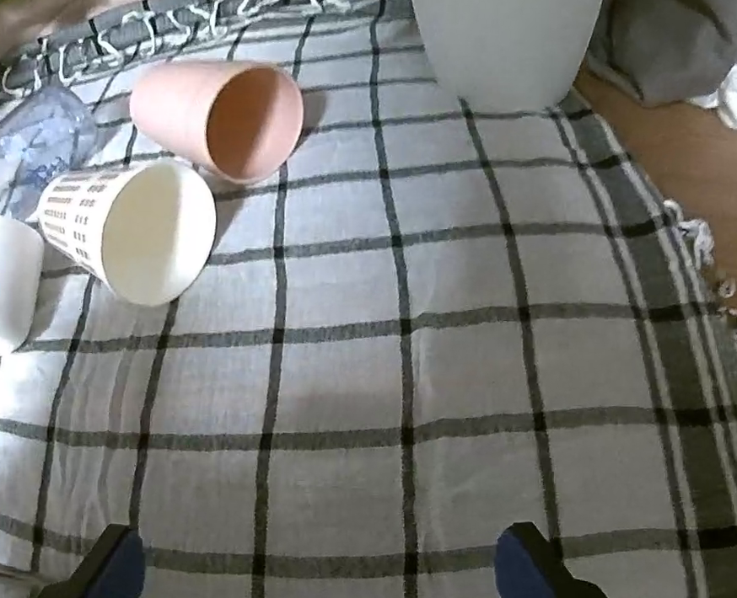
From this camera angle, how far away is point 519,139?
31.0 cm

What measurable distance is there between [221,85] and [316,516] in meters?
0.22

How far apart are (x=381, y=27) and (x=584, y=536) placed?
0.41 metres

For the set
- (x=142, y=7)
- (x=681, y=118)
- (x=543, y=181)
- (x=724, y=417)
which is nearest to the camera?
(x=724, y=417)

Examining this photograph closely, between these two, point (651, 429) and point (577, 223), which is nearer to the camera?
point (651, 429)

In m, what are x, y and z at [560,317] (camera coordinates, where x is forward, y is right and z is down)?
(0.232, 0.089, 0.006)

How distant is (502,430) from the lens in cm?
20.3

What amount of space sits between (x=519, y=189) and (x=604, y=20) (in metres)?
0.21

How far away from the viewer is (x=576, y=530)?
0.18 meters

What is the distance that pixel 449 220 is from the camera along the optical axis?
10.71 inches

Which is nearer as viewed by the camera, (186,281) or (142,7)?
(186,281)

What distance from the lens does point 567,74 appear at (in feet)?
1.03

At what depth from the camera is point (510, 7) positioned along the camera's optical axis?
0.26 meters

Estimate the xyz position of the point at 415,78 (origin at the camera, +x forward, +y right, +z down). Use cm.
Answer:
(36.1, 3.7, -16.4)

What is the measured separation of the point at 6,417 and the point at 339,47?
365mm

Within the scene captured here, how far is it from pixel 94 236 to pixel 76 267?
3.25 inches

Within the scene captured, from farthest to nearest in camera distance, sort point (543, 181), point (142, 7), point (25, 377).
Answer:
point (142, 7) > point (543, 181) > point (25, 377)

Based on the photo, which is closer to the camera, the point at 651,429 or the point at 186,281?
the point at 651,429

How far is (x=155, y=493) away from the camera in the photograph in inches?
7.73

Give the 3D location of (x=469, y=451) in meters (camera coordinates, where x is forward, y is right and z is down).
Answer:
(0.199, 0.041, 0.060)

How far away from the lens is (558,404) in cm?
20.7

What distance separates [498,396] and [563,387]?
0.03m

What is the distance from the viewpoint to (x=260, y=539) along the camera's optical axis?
183 mm
